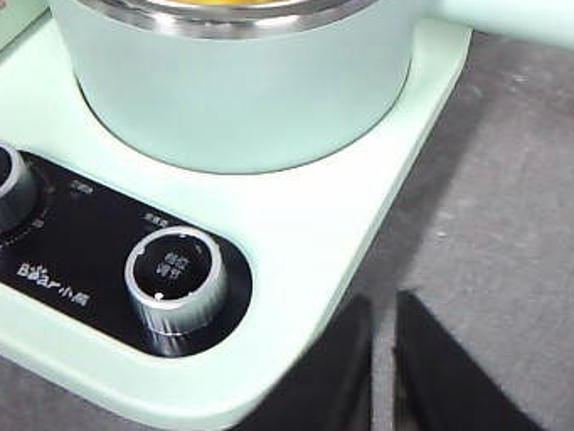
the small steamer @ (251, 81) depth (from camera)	271 millimetres
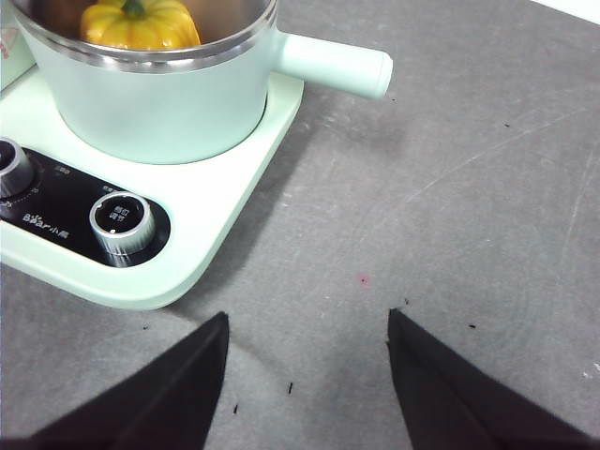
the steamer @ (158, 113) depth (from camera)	254 millimetres
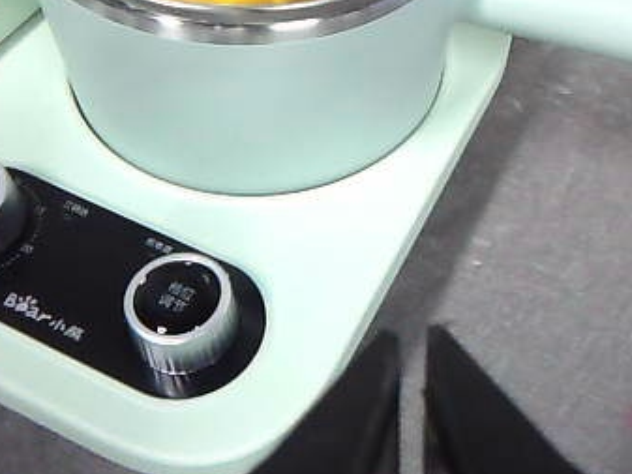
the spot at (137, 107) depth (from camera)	292 millimetres
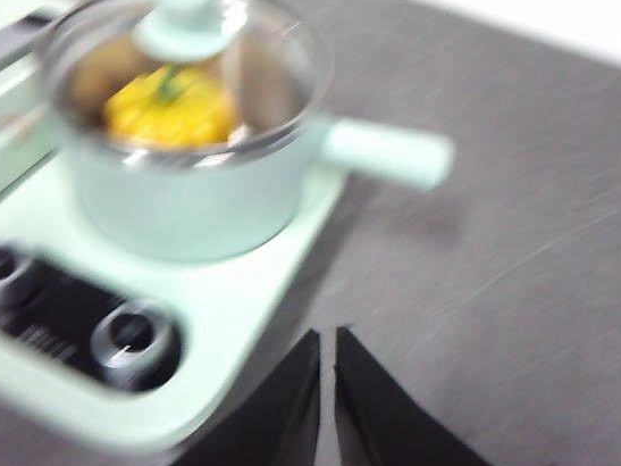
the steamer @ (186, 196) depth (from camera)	268 millimetres
